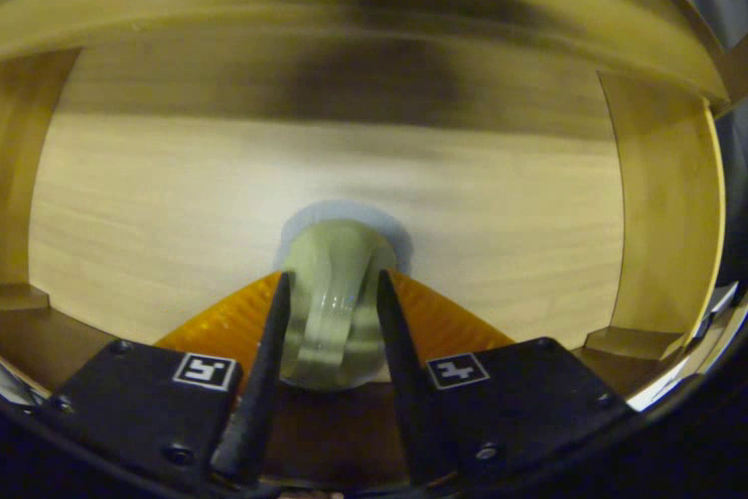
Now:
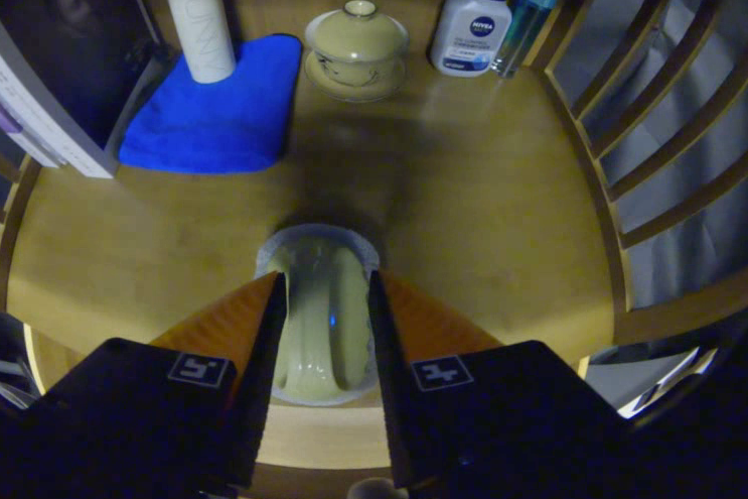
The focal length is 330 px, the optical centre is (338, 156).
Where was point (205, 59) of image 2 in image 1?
out of view
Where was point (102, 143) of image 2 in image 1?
out of view
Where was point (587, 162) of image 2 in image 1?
out of view
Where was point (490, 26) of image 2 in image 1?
out of view
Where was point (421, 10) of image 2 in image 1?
out of view
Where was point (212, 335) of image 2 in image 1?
on the gripper
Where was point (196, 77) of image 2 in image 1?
out of view
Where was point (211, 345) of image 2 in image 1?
on the gripper
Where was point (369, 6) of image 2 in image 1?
out of view
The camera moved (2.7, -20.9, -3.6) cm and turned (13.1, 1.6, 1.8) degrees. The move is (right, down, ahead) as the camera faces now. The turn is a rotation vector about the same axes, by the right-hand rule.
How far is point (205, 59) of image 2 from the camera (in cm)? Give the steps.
Same point in image 1: out of view, so can't triangulate
Estimated depth ≈ 26.3 cm
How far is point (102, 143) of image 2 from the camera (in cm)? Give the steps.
Same point in image 1: out of view, so can't triangulate
Estimated depth ≈ 21.3 cm
